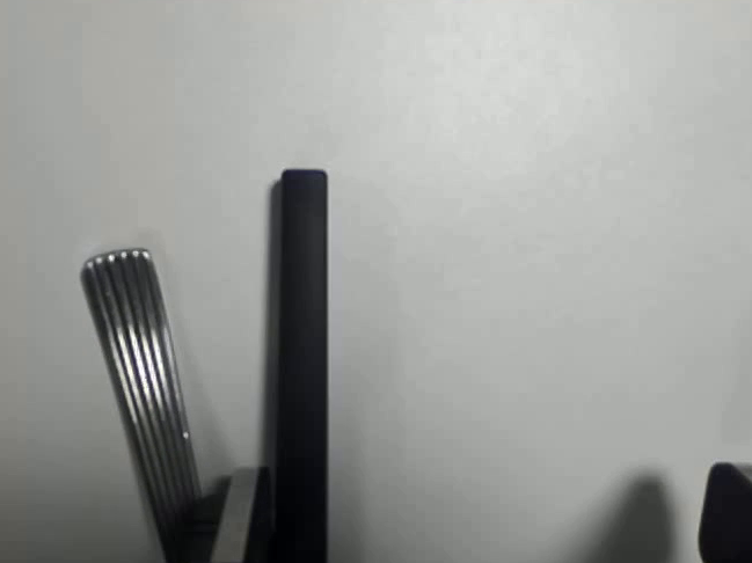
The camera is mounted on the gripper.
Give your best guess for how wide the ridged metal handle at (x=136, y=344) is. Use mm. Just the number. 13
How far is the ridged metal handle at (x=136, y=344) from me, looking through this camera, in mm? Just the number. 168
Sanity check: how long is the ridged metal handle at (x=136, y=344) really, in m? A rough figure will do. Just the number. 0.06
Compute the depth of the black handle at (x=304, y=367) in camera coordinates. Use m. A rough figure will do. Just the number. 0.17
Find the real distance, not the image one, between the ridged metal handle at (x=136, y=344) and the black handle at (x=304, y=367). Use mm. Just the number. 34
